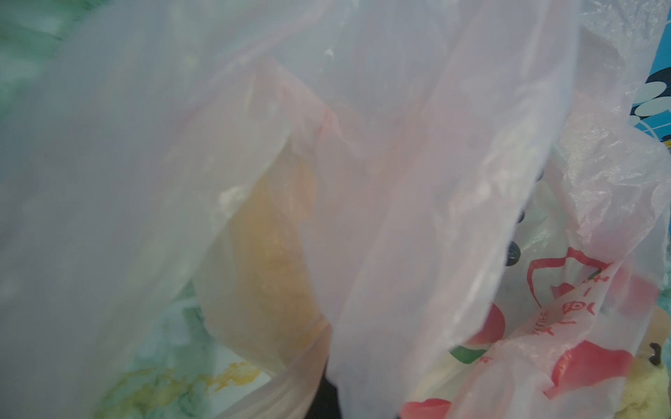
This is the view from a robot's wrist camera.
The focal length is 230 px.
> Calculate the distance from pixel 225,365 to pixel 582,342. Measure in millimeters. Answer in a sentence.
The estimated distance from pixel 582,342 to pixel 225,365 is 202mm.
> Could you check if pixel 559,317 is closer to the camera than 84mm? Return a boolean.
False
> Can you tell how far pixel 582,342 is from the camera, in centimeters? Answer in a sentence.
Pixel 582,342 sits 13.7cm from the camera.
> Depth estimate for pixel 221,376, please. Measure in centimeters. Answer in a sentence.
In camera coordinates, pixel 221,376 has a depth of 12.2cm.
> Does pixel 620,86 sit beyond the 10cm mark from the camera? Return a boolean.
True
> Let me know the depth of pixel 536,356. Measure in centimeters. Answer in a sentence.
In camera coordinates, pixel 536,356 has a depth of 13.1cm.
